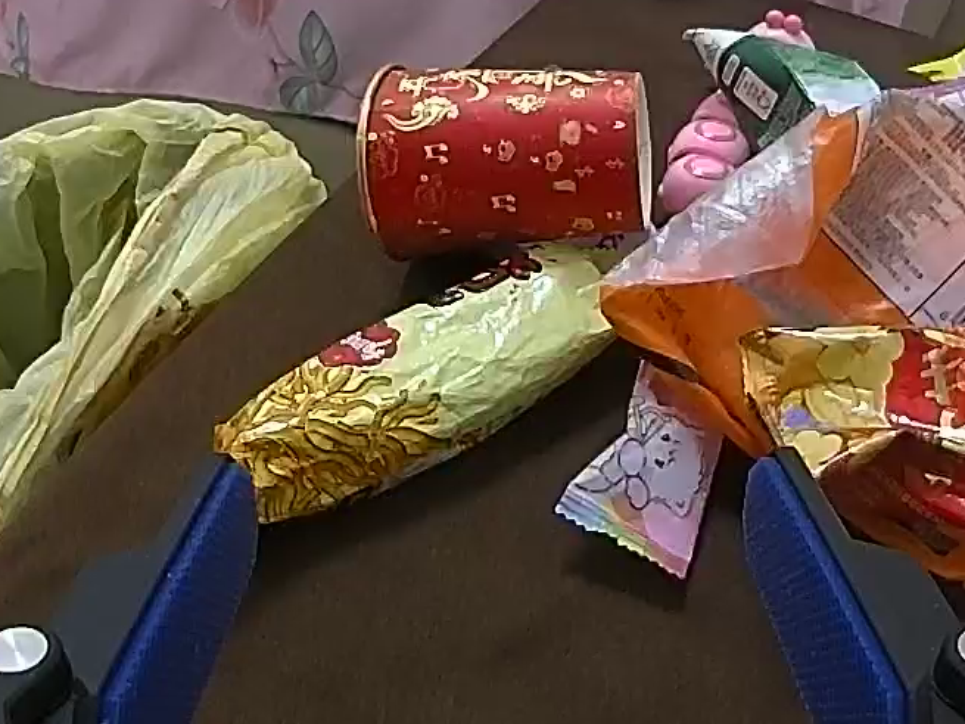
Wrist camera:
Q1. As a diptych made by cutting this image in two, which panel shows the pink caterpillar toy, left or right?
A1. Right

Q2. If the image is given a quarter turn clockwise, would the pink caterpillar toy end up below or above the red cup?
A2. Below

